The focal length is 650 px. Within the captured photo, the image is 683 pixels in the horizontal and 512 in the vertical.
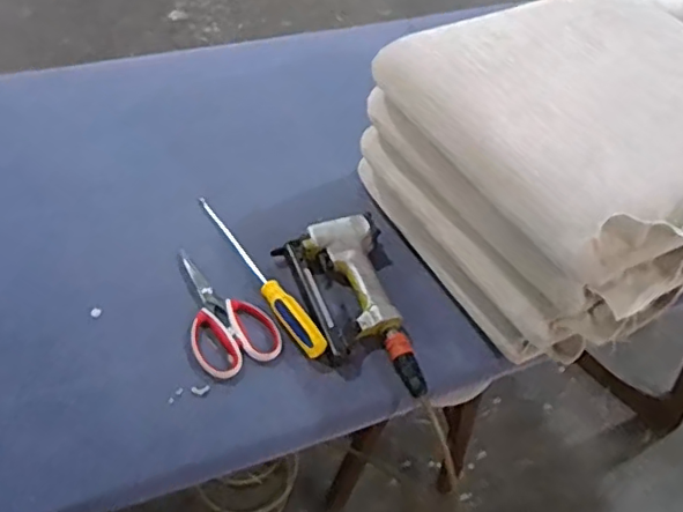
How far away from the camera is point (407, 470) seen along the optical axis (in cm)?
144.6

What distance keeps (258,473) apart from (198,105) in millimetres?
783

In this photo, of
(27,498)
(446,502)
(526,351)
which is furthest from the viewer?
(446,502)

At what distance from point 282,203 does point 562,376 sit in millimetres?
1012

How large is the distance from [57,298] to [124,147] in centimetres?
30.7

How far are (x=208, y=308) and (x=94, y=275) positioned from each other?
15.1 cm

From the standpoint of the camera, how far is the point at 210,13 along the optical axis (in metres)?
2.698

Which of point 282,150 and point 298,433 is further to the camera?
point 282,150

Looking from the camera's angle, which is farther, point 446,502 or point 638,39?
point 446,502

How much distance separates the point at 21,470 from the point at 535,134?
0.616 meters

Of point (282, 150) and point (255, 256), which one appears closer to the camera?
point (255, 256)

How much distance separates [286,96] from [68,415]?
2.141 ft

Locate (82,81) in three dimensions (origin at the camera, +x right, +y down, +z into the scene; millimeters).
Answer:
(-436, -293, 1047)

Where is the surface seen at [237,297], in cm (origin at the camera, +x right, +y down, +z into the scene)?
(-12.9, 5.1, 78.2)

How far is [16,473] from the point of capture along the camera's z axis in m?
0.599

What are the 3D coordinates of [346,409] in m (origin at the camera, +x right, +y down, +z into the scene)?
(0.003, 0.171, 0.721)

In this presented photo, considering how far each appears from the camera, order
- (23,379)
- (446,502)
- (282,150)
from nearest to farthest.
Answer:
(23,379)
(282,150)
(446,502)

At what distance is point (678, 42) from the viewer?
2.776 ft

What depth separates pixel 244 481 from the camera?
134.7cm

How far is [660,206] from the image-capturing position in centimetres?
67.1

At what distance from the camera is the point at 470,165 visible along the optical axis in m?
0.661

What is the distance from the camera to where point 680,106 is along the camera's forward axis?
0.790 metres

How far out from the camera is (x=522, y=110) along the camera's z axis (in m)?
0.708
